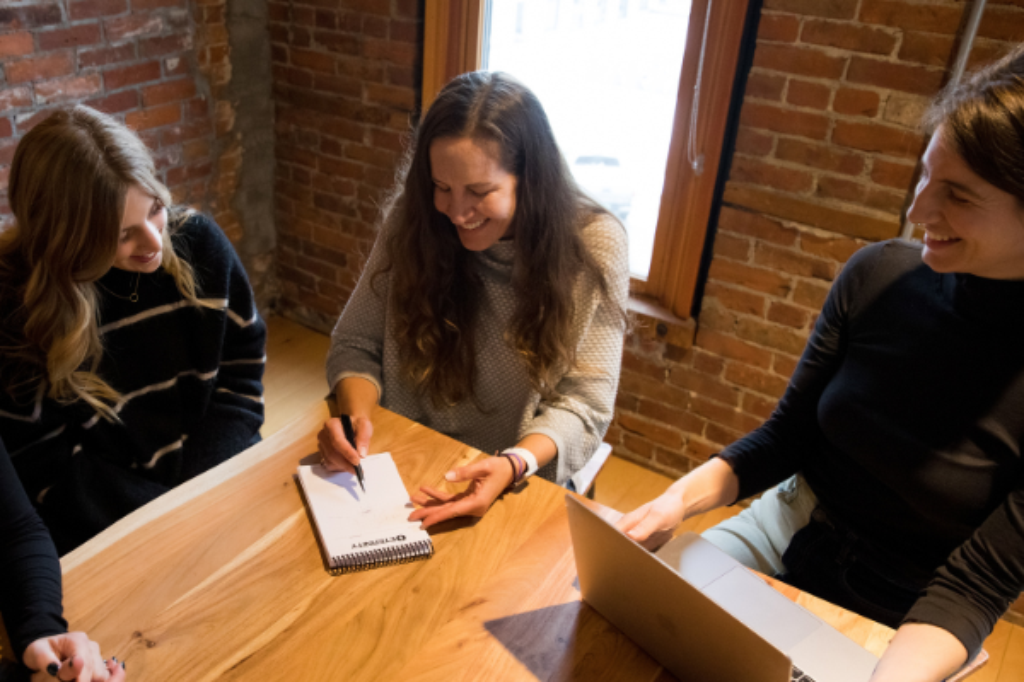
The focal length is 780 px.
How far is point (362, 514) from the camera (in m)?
1.232
